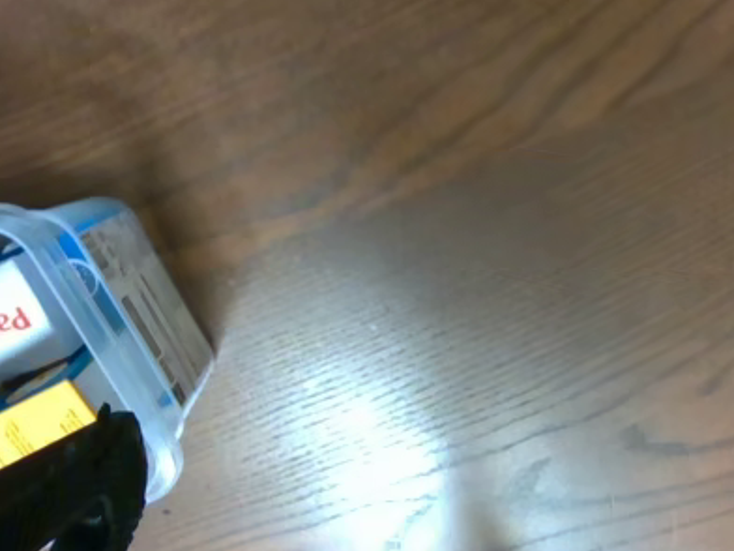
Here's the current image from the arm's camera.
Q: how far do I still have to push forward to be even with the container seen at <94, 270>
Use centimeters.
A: 15.2 cm from the fingertips.
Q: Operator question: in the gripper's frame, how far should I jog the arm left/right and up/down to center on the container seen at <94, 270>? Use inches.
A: Shift 5.8 in left and 1.7 in down.
